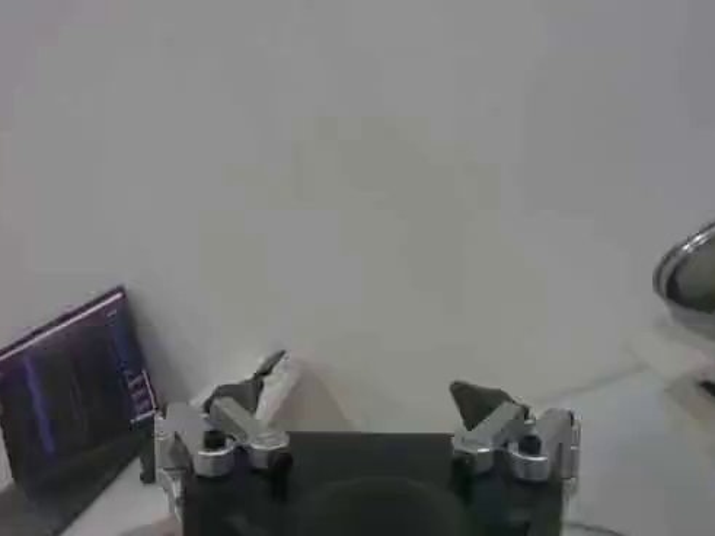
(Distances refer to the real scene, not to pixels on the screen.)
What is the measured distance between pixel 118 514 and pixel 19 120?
26.57 inches

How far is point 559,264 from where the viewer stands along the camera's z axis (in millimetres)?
701

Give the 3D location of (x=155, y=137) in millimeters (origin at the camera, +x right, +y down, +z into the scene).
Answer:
(-329, -212, 768)

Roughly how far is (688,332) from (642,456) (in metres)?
0.270

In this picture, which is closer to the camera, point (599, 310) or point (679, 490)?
point (679, 490)

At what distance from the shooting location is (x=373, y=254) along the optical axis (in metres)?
0.747

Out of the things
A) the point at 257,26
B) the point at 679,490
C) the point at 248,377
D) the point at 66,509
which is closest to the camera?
the point at 679,490

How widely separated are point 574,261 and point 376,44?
41.6cm

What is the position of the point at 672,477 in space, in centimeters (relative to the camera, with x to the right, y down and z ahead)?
(33.1, 22.0, 51.2)

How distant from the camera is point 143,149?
2.544 ft

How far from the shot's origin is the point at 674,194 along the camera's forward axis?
651mm

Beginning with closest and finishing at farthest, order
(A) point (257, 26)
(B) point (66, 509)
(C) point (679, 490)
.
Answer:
(C) point (679, 490)
(B) point (66, 509)
(A) point (257, 26)

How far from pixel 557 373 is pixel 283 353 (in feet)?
1.418

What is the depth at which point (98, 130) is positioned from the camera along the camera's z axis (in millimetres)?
781

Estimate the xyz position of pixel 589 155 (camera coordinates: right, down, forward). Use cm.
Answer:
(31.2, -15.2, 66.1)

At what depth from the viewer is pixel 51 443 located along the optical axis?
0.840m

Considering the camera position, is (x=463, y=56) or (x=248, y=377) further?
(x=248, y=377)

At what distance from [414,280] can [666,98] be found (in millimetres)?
404

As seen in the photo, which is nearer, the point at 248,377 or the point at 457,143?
the point at 457,143

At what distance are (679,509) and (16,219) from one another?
1051 millimetres

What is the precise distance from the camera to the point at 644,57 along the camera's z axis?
619 millimetres

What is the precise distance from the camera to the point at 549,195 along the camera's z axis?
2.238ft

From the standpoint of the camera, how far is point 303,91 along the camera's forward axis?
28.02 inches
